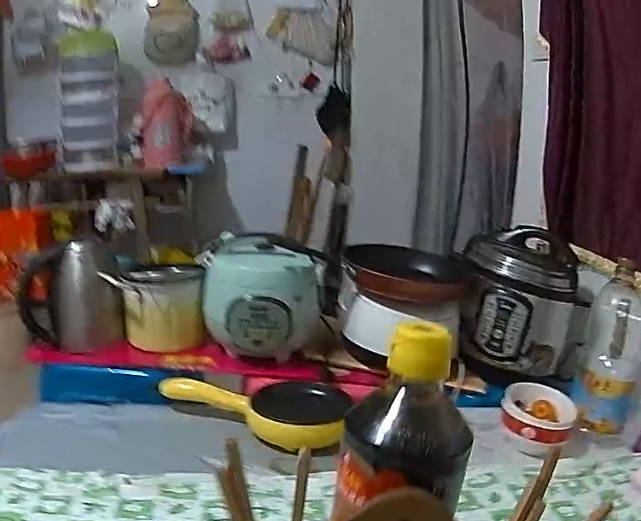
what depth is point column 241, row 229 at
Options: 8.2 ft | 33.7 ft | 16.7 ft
8.2 ft

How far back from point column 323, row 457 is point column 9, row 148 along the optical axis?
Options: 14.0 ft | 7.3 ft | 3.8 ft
3.8 ft

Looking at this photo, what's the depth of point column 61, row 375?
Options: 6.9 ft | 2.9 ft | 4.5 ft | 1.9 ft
2.9 ft

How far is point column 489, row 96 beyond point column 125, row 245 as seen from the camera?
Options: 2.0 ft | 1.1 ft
1.1 ft

